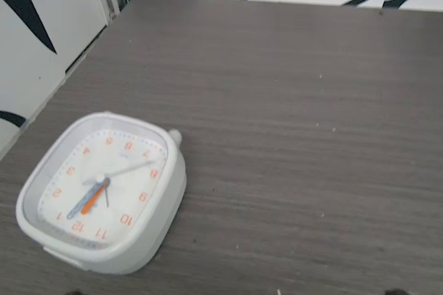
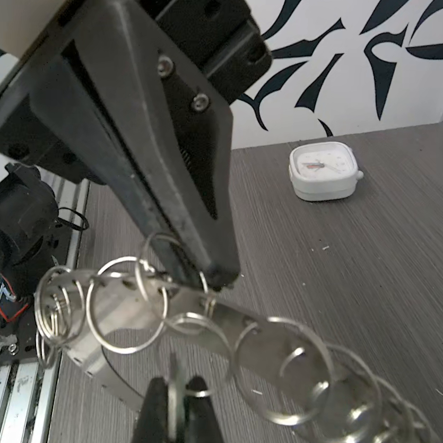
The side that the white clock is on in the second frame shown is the right.
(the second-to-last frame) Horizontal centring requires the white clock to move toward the right.
